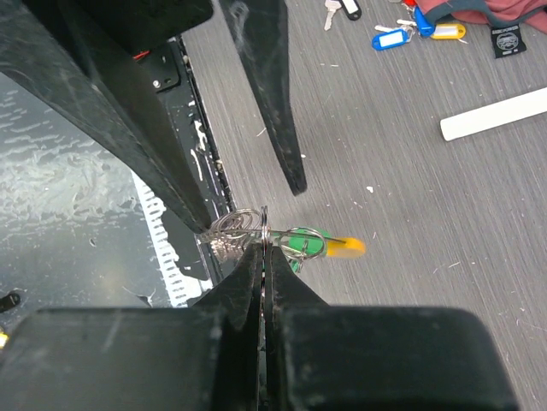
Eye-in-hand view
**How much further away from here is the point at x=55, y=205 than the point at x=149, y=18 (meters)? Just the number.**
0.407

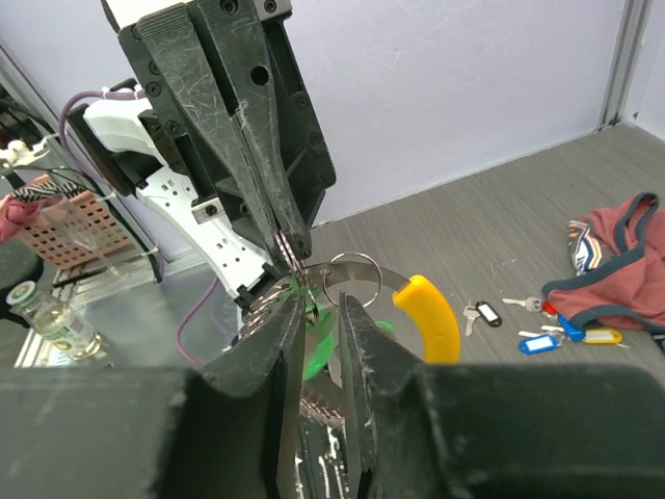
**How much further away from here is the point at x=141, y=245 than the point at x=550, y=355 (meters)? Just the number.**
0.305

